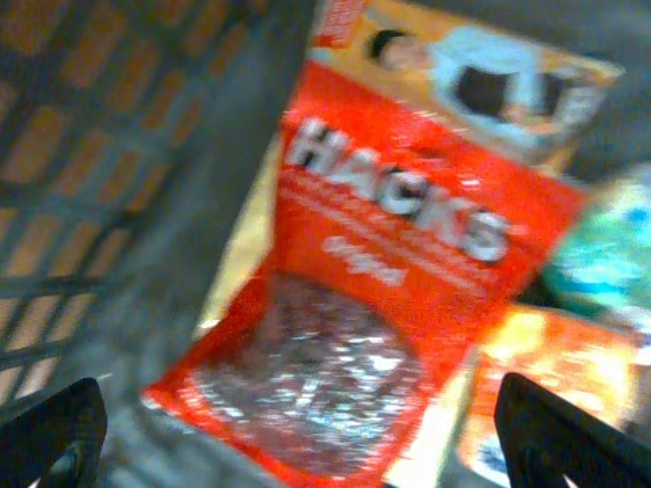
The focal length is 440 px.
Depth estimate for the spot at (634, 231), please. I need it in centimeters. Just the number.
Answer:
17.5
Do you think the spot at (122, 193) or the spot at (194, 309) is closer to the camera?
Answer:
spot at (122, 193)
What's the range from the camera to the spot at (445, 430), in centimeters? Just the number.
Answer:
19.7
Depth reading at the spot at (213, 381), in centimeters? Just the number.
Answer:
17.8
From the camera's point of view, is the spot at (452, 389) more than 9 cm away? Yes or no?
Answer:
Yes
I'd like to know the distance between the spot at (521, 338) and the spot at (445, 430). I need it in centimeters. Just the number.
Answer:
5.3
